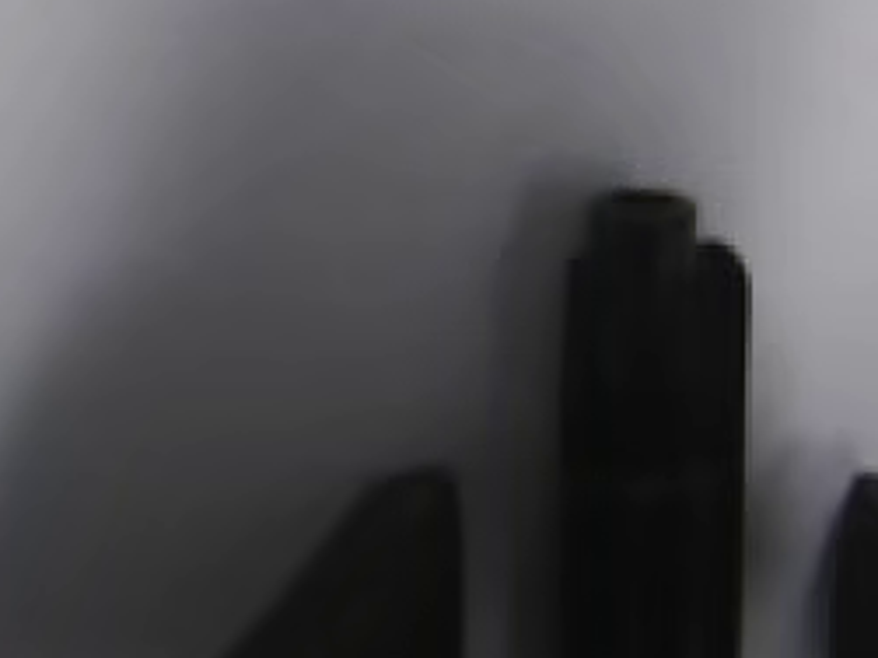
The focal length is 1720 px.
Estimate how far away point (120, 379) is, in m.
0.112
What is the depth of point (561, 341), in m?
0.120
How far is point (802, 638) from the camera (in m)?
0.133
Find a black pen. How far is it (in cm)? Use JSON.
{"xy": [655, 292], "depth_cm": 11.4}
